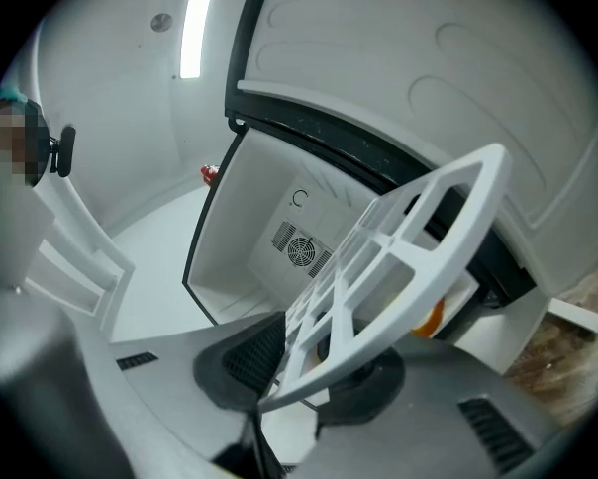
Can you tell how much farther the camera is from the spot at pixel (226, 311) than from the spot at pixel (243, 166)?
Close to 6.2 cm.
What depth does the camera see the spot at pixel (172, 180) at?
Approximately 161.2 cm.
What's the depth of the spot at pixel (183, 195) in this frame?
142.1 cm, roughly.
